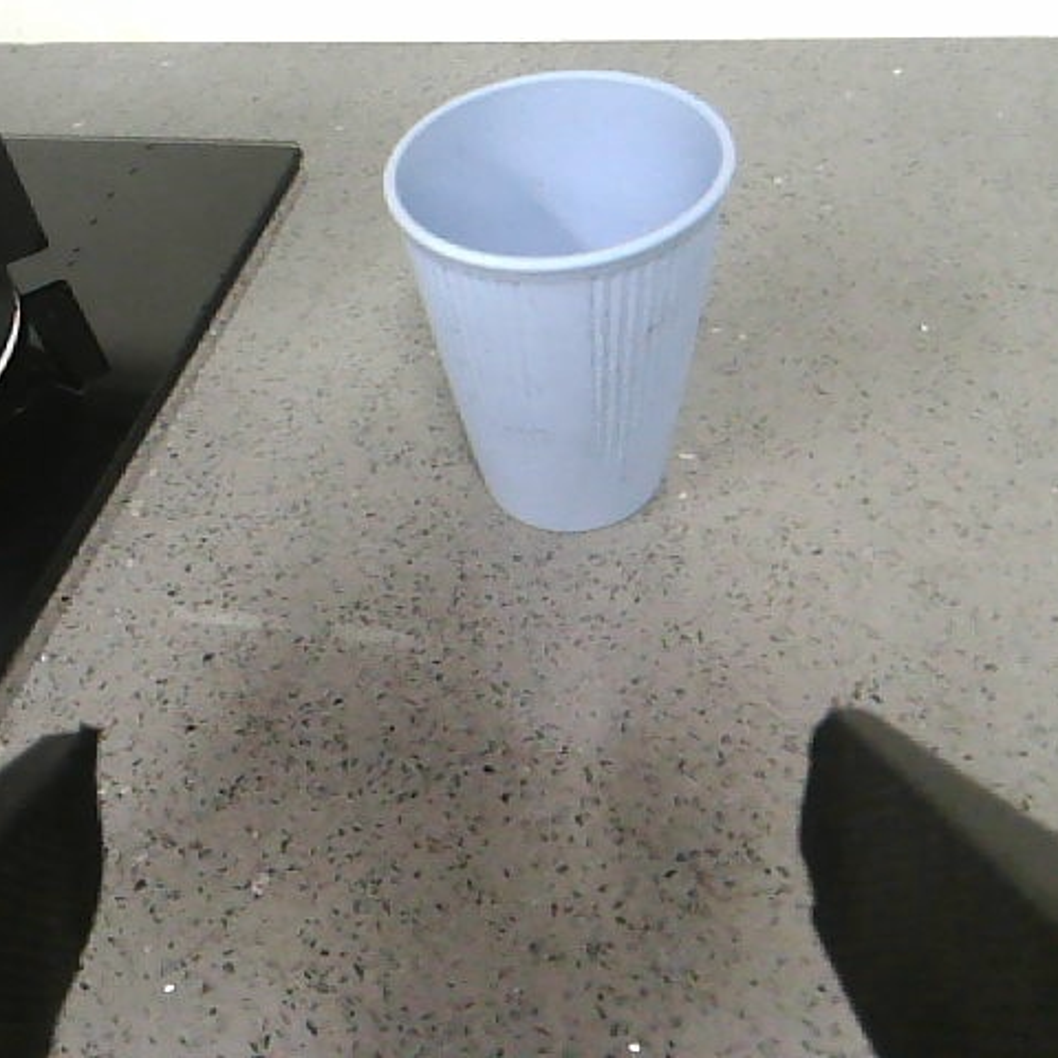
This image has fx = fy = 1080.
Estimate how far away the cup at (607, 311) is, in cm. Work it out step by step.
Real span ≈ 11.5 cm
Edge pixels: (527, 76), (663, 475)
Apparent span = √((663 − 527)² + (475 − 76)²) = 422 px
Depth = focal length × real span ÷ apparent span = 1080 × 11.5 ÷ 422 = 29.4 cm
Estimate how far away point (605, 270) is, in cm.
23.1
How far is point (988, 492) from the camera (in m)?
0.311
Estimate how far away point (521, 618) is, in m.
0.301
